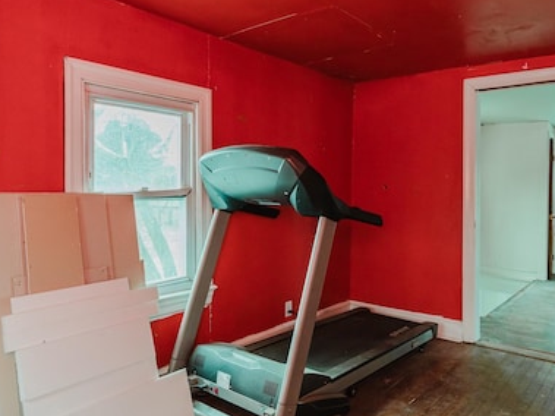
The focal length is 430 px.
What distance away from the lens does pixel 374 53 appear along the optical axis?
10.8 feet

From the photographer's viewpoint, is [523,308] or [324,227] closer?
[324,227]

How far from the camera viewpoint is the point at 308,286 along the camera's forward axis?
7.24ft

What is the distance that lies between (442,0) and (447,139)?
159 cm

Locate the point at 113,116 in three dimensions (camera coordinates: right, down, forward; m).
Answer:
(-0.94, -0.53, 2.61)

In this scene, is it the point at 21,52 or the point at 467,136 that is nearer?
the point at 21,52

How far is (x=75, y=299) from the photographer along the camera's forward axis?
7.01ft

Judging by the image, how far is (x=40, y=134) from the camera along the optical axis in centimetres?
229

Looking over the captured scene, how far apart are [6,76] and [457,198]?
3249 mm

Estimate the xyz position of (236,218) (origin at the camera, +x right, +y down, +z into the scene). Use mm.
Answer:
(-293, 79, 3269)

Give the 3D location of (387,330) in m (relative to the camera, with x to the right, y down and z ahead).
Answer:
(0.92, 1.01, 3.53)

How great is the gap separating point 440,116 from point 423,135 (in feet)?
0.71

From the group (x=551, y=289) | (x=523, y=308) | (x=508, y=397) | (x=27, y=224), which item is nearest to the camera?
(x=27, y=224)

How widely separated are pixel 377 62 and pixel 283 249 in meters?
1.74

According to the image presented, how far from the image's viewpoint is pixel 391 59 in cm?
342

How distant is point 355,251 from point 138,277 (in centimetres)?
243

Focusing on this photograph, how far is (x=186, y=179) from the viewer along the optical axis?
2.97 m

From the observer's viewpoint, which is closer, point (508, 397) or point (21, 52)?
point (21, 52)

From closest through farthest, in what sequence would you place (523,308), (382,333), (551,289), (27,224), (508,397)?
(27,224)
(508,397)
(382,333)
(523,308)
(551,289)

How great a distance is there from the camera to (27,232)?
6.91 feet

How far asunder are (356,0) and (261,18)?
24.3 inches

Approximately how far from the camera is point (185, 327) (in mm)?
2686

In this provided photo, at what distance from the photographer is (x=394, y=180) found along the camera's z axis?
4050 mm
